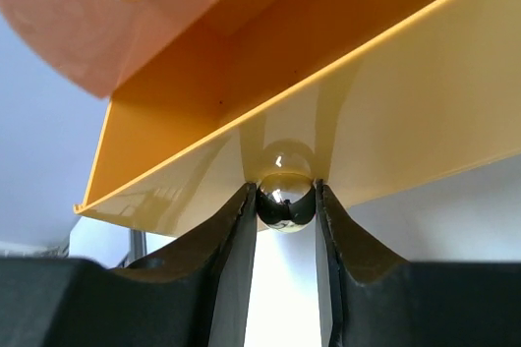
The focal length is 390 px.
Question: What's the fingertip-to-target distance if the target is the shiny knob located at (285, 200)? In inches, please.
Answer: The shiny knob located at (285, 200) lies roughly 0.9 in from the fingertips.

